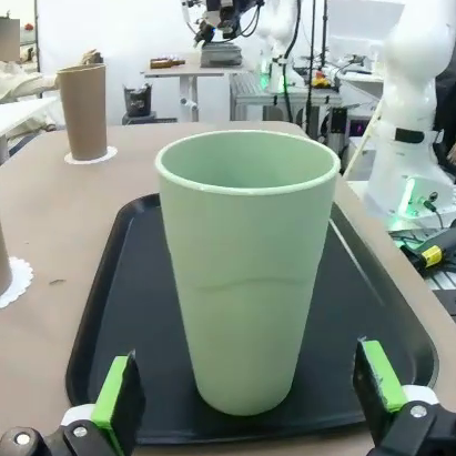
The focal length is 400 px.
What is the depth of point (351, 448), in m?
0.215
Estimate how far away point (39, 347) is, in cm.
27.7
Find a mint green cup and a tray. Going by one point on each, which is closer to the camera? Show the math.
Mint green cup: pixel (246, 273), depth ≈ 17.0 cm
Tray: pixel (128, 285), depth ≈ 35.1 cm
Comparison: 17.0 < 35.1
Closer: mint green cup
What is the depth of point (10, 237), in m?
0.422
